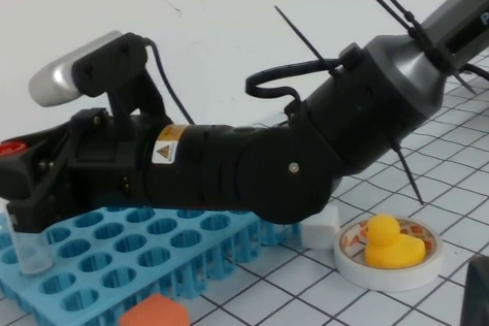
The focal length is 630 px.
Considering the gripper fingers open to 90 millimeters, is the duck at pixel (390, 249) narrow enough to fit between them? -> yes
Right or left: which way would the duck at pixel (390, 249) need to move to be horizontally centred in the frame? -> left
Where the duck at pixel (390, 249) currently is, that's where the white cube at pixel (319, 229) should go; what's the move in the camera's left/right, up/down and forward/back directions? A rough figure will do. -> right 56 millimeters; down 10 millimeters; back 44 millimeters
